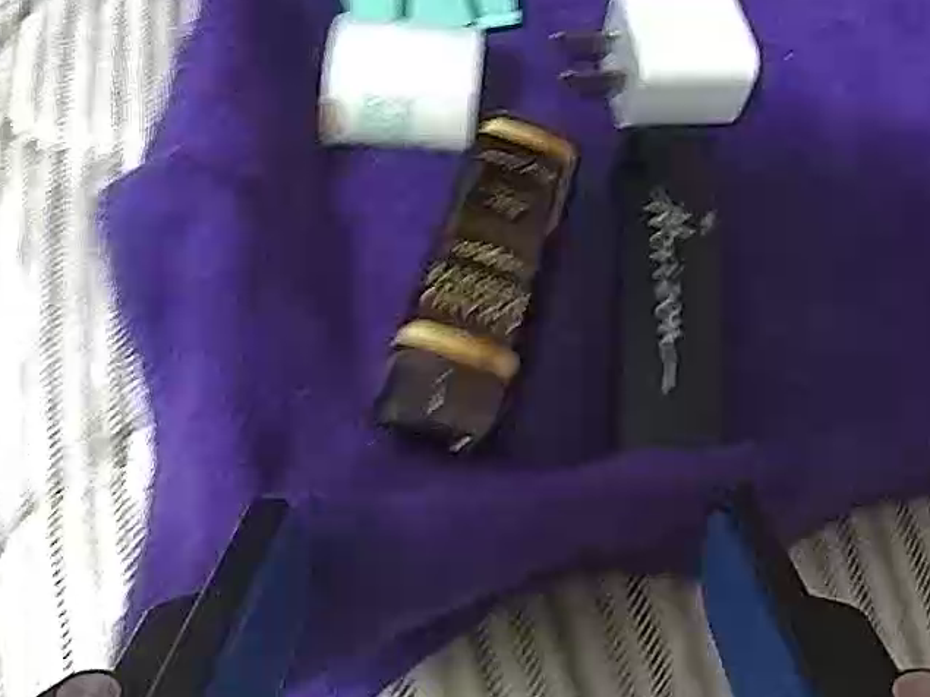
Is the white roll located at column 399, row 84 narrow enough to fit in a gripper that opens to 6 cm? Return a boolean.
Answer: true
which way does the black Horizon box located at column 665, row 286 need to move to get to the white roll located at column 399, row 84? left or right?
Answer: left
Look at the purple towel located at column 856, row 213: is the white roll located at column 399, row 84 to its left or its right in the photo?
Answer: left
